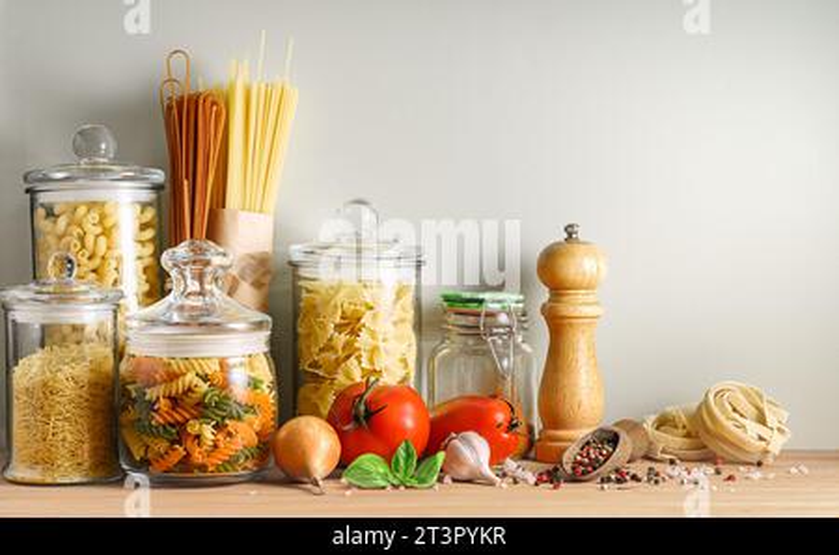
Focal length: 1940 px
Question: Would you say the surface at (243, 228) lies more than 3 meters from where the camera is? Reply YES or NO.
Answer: NO

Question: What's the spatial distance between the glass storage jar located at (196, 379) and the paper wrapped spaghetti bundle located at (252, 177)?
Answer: I'd say 0.22 meters.

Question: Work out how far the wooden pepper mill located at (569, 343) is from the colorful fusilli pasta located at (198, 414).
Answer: They're about 0.30 meters apart.

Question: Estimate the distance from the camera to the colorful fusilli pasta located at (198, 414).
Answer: Its depth is about 1.34 meters.

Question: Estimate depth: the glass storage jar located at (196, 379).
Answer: It's about 1.34 meters away.

